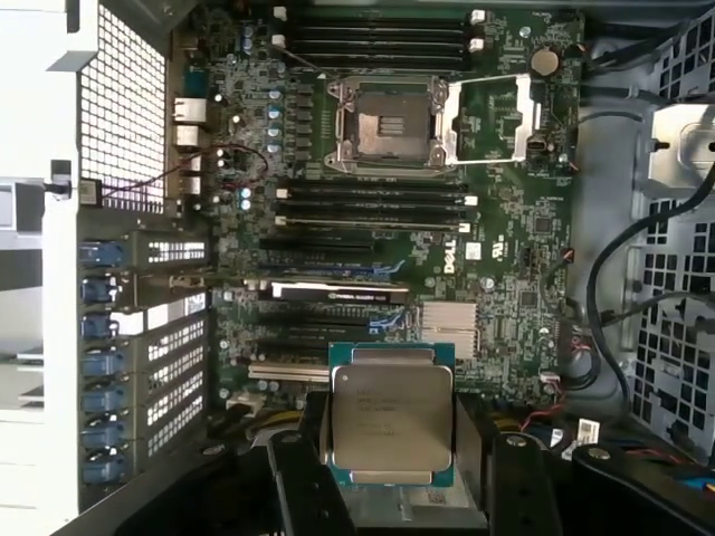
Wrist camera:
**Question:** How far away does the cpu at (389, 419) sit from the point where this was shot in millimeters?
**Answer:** 157 millimetres

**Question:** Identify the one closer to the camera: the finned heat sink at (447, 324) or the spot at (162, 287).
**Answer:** the spot at (162, 287)

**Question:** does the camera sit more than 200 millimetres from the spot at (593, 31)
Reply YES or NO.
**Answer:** YES

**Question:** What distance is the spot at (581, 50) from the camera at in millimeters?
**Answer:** 328 millimetres

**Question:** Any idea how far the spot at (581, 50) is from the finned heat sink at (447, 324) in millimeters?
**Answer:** 230 millimetres

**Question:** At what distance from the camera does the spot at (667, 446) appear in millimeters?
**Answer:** 310 millimetres

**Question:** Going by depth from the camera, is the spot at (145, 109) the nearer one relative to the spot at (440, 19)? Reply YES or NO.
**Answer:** YES

